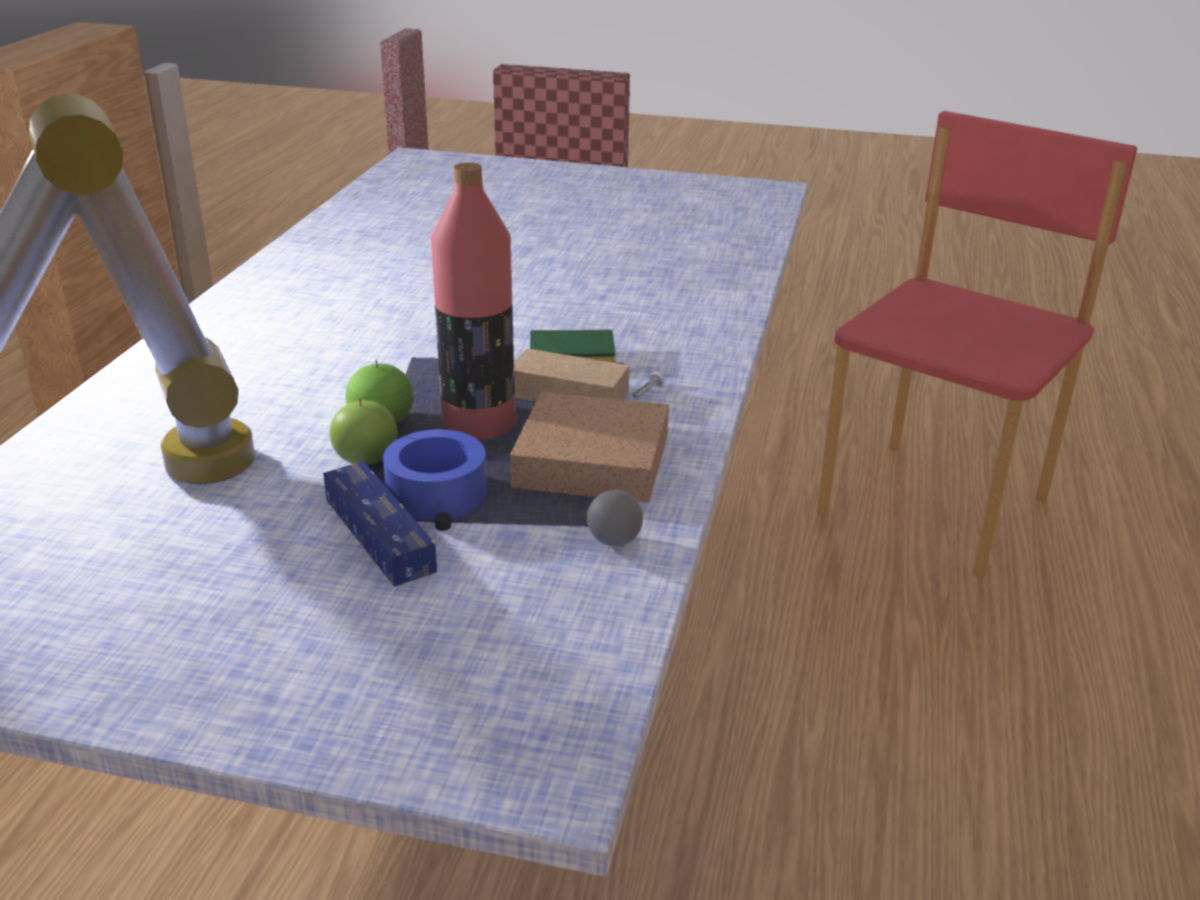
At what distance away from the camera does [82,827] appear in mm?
1979

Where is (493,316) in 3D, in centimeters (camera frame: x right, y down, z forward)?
(-11.8, -14.8, 133.9)

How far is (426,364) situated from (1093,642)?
1560mm

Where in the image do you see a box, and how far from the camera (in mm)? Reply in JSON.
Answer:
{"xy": [568, 376], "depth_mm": 1466}

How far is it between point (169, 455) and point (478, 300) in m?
0.374

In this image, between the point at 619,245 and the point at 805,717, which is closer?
the point at 619,245

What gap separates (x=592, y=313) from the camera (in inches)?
67.80

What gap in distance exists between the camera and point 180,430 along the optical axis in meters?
1.312

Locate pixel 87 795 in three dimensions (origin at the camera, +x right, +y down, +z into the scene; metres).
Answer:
(-0.865, 0.583, 2.038)

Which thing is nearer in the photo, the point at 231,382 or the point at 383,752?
the point at 383,752

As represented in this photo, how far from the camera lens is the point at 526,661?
1.074 meters

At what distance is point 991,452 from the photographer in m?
3.059

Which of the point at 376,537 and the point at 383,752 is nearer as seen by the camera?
the point at 383,752

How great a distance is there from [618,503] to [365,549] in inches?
10.19

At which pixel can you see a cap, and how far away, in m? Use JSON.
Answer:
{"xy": [443, 521], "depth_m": 1.242}

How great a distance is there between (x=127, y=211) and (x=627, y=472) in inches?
22.08

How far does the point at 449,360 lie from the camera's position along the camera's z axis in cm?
136.8

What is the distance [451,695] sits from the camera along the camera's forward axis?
103.5cm

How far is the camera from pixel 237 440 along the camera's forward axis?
1.333 meters
